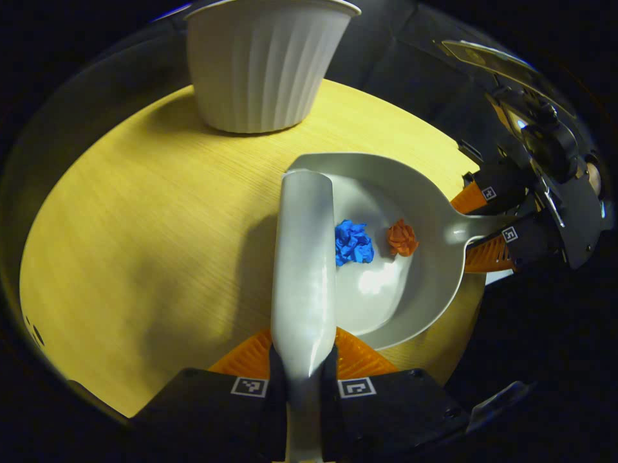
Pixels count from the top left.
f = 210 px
> From the camera, how far is pixel (290, 204)? No need to be exact.
About 13 cm.
> How far does the camera sit from pixel (338, 85)? No need to be exact.
About 29 cm.
> How do pixel (454, 220) and pixel (282, 214) compare, which is closer to the camera?
Pixel (282, 214).
> how far is it pixel (188, 163) to pixel (282, 214)
No need to be exact.
About 15 cm.
> Give me the direct distance from pixel (338, 85) to pixel (454, 220). No need to be exact.
About 33 cm.
> Compute the depth of pixel (188, 163) in camera coordinates. No need to be exact.
About 19 cm.
> What's the depth to pixel (347, 133)? No need to be exact.
About 23 cm.
> Roughly how far is pixel (165, 137) from pixel (347, 133) in the actual scene? No need to be exact.
About 24 cm.
